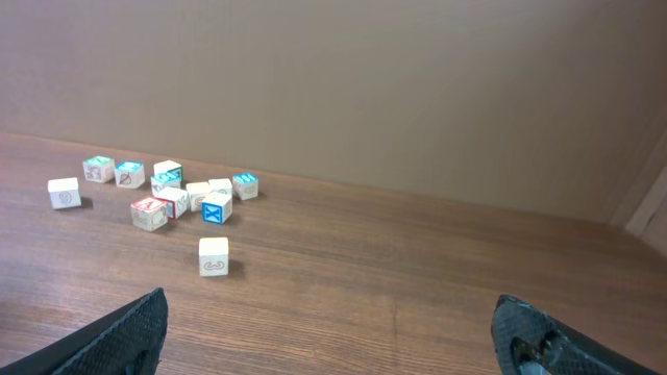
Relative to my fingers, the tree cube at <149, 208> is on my left.
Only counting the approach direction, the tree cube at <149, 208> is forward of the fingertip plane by 30 centimeters.
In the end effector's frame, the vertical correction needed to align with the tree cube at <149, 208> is 13 centimeters down.
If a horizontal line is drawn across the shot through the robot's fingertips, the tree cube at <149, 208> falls above it.
